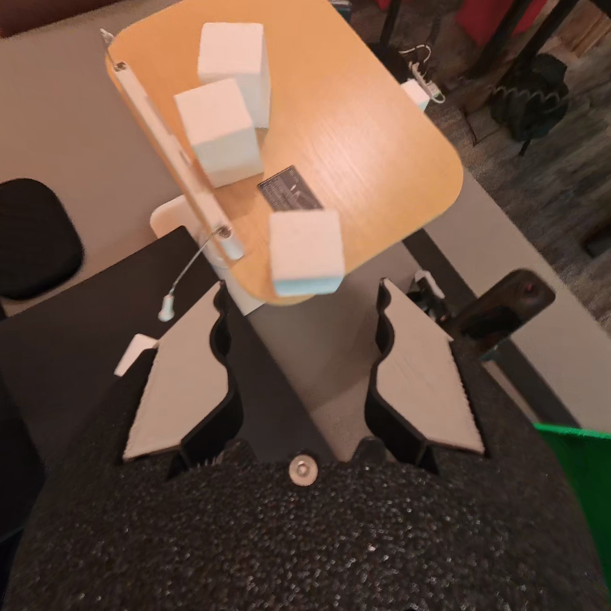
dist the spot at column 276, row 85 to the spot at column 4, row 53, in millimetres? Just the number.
598
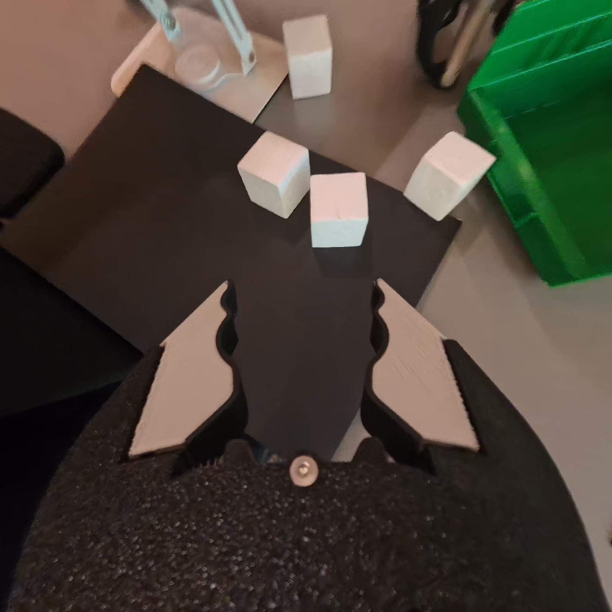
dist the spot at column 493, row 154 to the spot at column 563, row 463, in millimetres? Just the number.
281
